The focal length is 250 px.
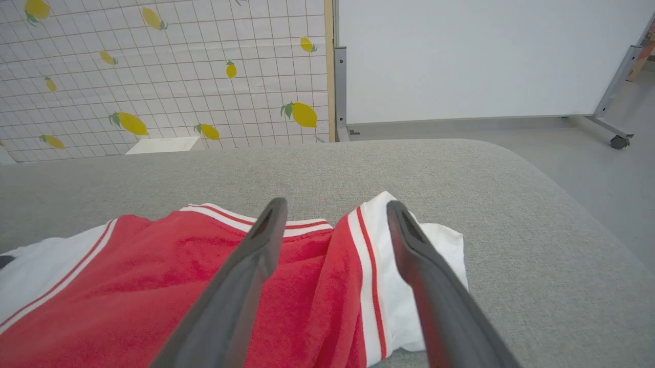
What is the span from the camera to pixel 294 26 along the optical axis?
26.69 inches

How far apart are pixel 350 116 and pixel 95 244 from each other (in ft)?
3.101

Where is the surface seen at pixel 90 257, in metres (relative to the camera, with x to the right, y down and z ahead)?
(-0.204, 0.064, 0.208)

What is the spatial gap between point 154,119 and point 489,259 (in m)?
0.992

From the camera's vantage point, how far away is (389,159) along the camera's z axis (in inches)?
13.32

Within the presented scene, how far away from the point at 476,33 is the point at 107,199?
1.112 meters

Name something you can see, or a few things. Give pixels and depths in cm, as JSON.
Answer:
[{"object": "lemon-patterned wall", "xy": [154, 71], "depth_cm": 73.8}, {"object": "garment", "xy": [154, 286], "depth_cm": 18.8}]

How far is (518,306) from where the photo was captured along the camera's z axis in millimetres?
180

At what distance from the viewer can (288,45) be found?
27.81 inches

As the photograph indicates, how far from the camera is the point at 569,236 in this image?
0.790 ft

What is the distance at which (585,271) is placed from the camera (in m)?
0.211

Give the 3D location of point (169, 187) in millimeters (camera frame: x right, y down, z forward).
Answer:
(-186, 5, 292)

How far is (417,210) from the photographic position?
0.255 meters

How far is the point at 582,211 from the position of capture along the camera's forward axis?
0.276 m

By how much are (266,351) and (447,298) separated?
0.134 m

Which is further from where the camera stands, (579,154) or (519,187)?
(579,154)

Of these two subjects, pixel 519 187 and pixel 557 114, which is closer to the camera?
pixel 519 187

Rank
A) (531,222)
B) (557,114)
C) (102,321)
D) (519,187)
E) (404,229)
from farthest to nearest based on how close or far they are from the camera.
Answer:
(557,114), (519,187), (531,222), (102,321), (404,229)
